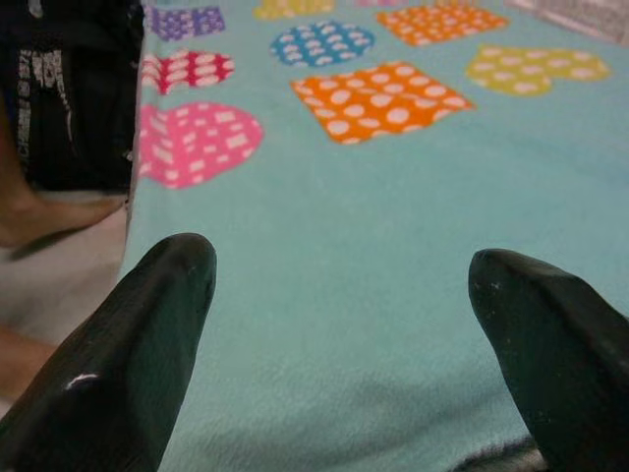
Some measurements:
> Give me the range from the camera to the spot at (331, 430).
about 6.7 inches
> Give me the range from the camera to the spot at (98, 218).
about 33.7 inches
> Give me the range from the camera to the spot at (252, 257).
about 9.3 inches
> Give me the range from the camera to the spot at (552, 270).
about 3.1 inches
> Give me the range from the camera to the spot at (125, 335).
about 2.4 inches
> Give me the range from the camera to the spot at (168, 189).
about 11.5 inches
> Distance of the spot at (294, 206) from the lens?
about 10.5 inches
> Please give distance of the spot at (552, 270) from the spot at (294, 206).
about 7.8 inches
